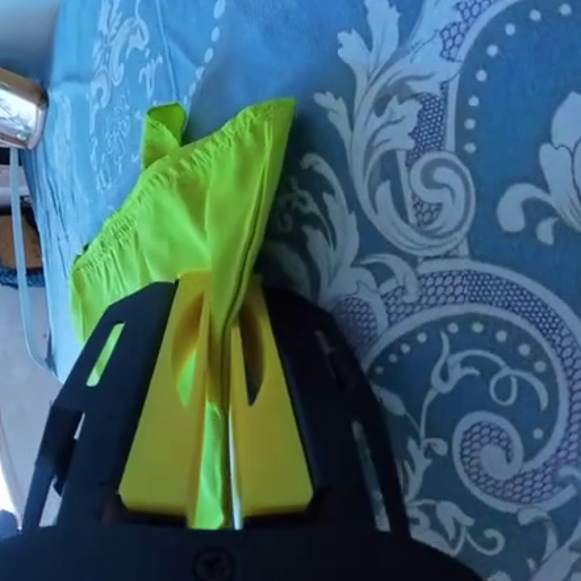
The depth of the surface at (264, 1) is 26.4 cm.
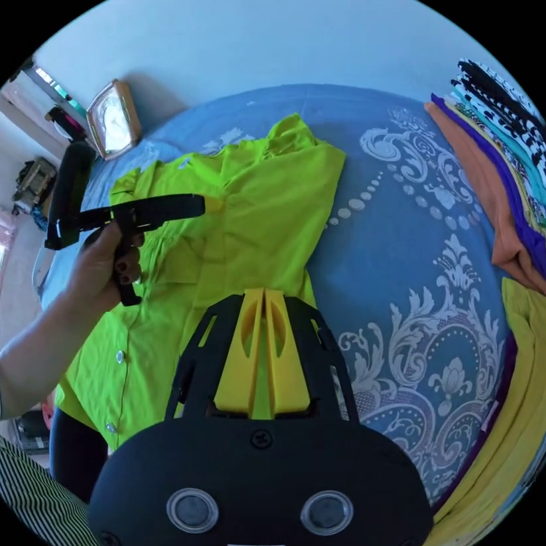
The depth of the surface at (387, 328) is 26.1 cm.
